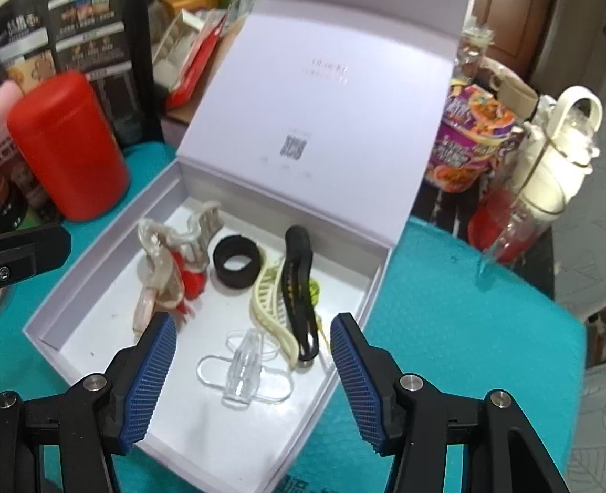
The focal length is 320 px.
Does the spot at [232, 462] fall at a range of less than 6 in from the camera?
no

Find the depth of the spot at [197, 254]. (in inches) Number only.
10.0

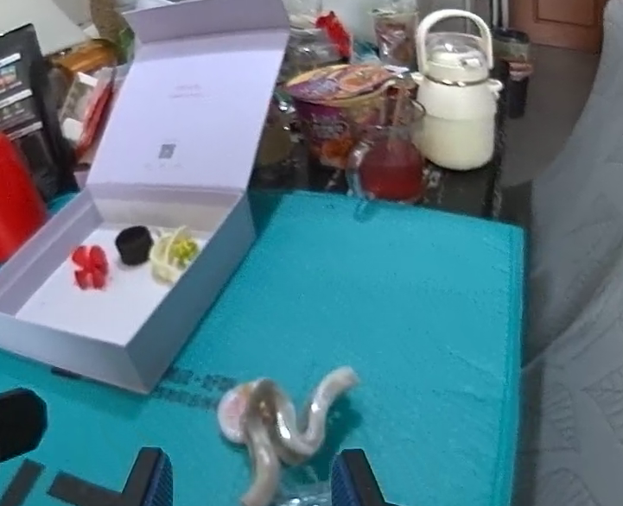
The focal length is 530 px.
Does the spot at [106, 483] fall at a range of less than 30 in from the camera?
yes

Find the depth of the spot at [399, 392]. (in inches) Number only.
15.4

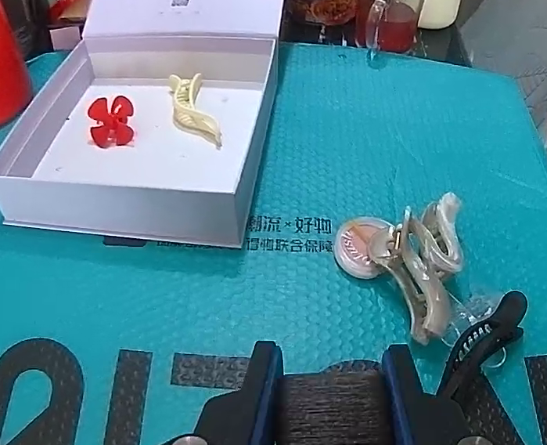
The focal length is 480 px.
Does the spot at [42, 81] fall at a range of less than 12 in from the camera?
no

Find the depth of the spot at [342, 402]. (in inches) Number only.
3.9

